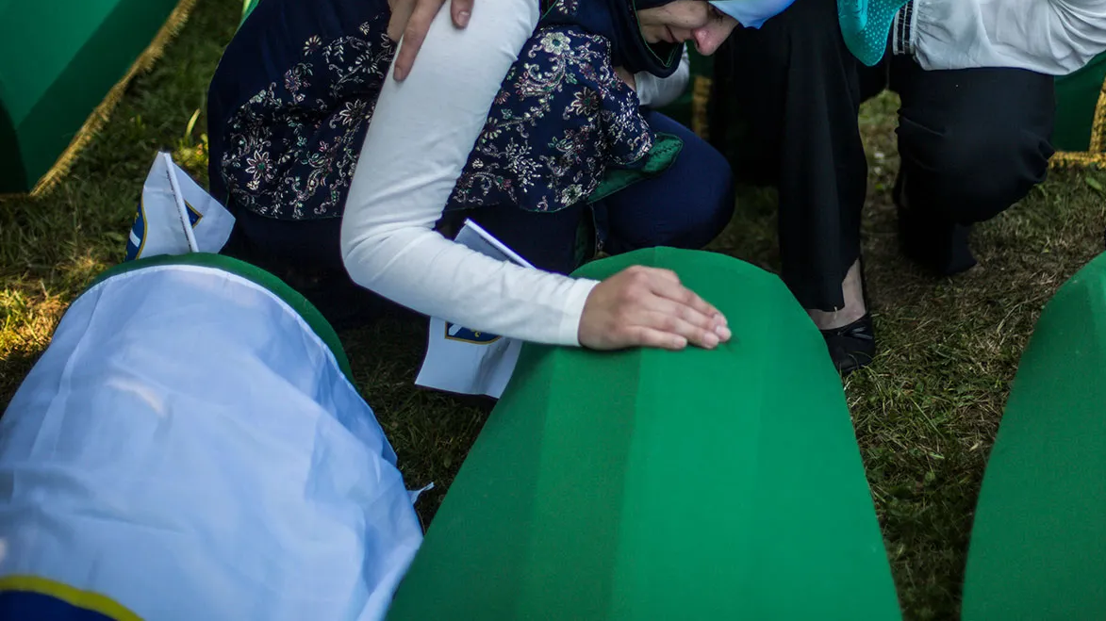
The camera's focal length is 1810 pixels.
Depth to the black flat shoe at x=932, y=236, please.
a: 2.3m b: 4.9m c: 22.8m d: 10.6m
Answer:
a
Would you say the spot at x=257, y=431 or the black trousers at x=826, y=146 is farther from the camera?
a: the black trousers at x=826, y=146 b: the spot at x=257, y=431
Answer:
a
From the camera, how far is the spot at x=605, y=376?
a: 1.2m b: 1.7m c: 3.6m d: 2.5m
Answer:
b
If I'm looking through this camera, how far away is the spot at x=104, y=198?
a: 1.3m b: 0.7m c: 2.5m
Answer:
c
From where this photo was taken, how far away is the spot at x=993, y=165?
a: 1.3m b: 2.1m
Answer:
b
